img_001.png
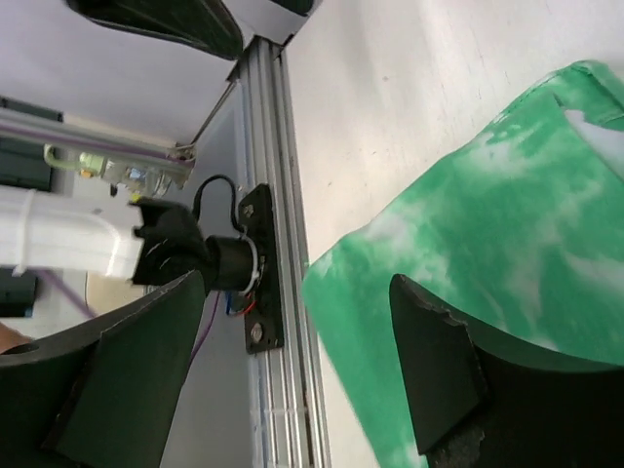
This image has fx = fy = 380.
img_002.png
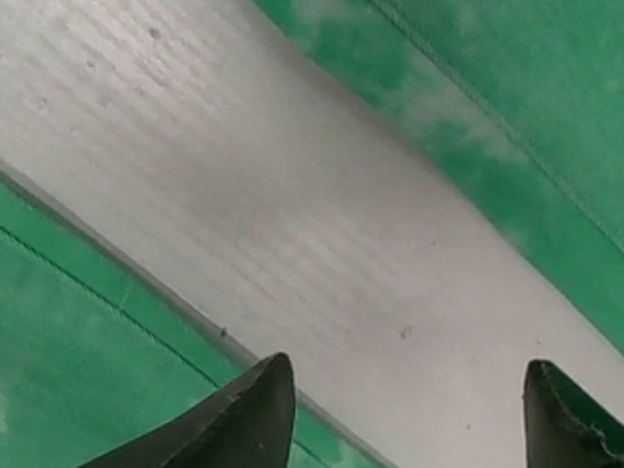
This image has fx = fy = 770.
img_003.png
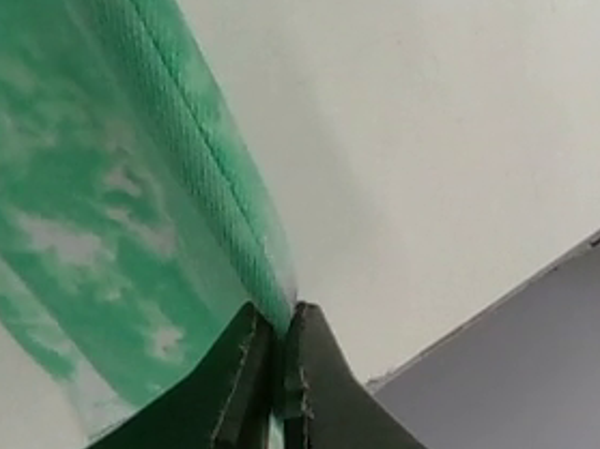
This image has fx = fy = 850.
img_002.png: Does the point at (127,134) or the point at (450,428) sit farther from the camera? the point at (450,428)
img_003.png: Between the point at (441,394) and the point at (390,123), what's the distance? 15.4 centimeters
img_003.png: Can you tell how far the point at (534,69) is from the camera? 29.5 centimeters
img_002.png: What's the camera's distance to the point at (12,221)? 18.9 centimeters
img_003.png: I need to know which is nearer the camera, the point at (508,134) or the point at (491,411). the point at (508,134)
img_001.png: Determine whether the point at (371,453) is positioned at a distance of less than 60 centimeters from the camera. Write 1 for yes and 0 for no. 1
